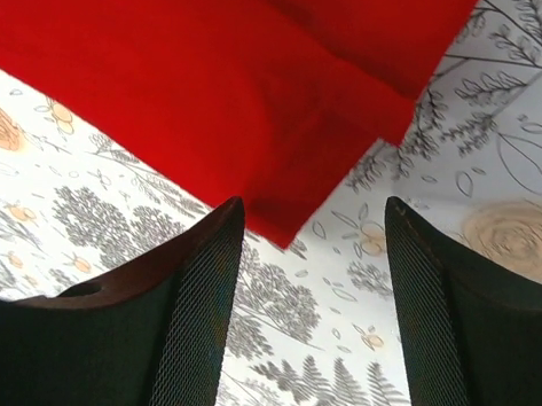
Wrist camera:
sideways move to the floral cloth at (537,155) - Right by 6.6 cm.
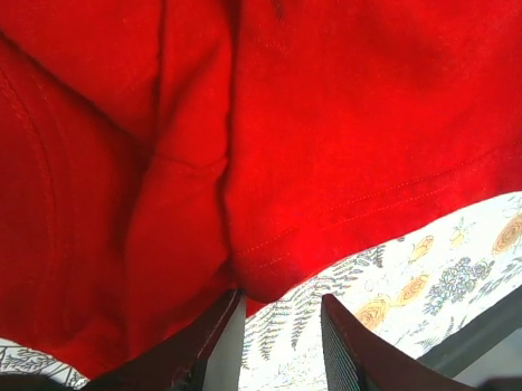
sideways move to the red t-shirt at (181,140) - Left by 2.3 cm.
